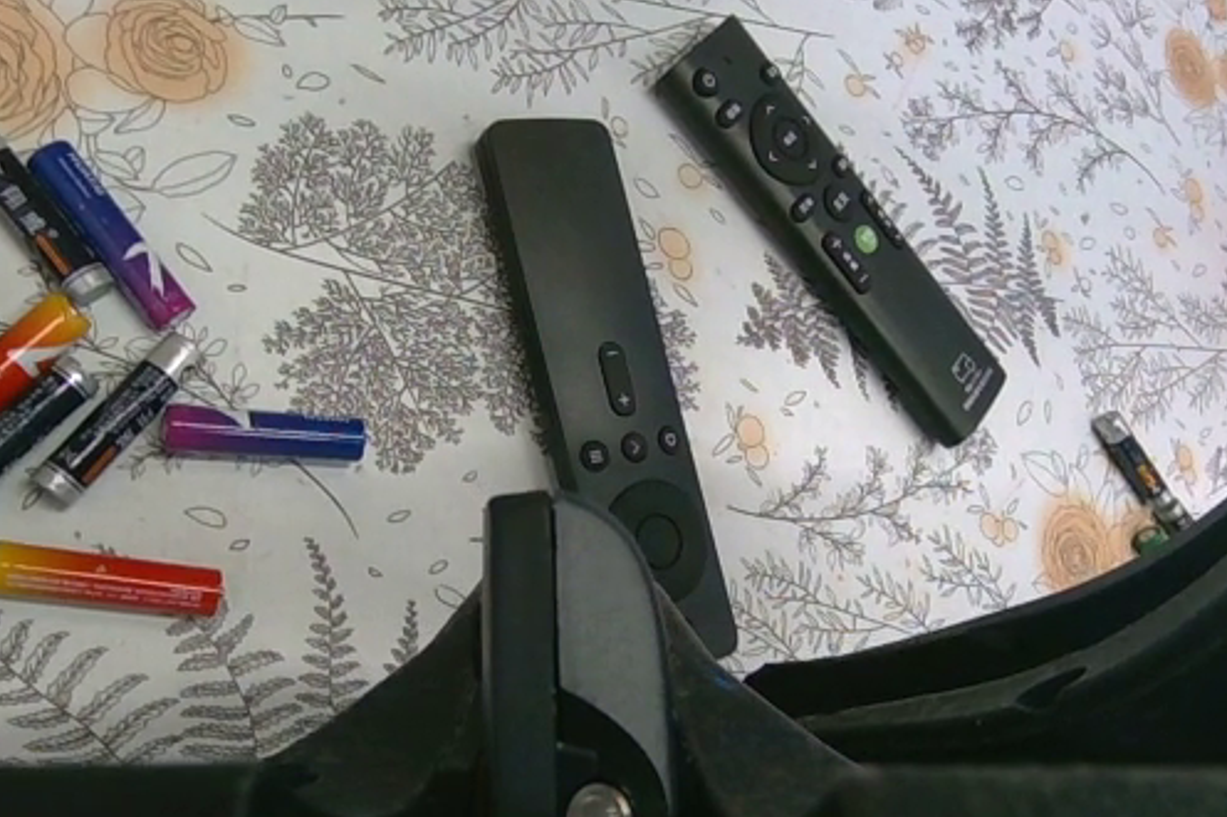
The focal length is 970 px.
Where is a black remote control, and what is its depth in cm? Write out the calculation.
Location: (723, 90)
Opposite edges: (693, 49), (982, 417)
Apparent size = √((982 − 693)² + (417 − 49)²) = 468 px
Actual size ≈ 14.9 cm
Depth = focal length × actual size / apparent size = 970 × 14.9 / 468 = 30.9 cm
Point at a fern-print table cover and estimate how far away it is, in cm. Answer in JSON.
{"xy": [1055, 68], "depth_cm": 39.8}
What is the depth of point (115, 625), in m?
0.20
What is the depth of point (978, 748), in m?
0.13
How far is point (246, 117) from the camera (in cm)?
23.0
